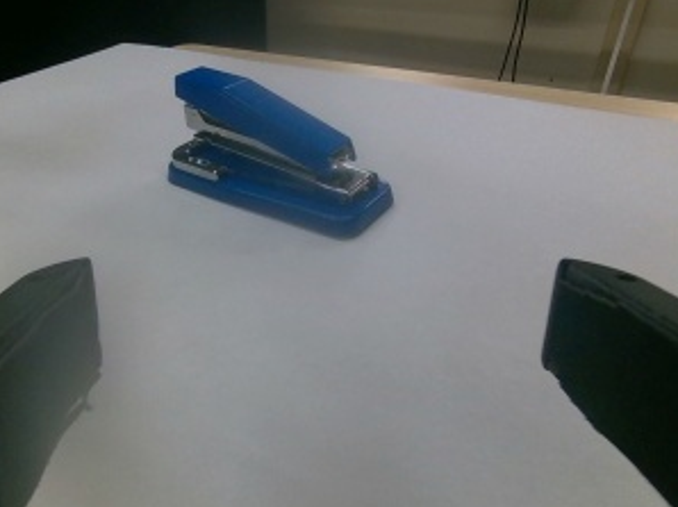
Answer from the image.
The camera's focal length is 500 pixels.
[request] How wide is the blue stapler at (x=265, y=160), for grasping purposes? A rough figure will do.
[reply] 6 cm
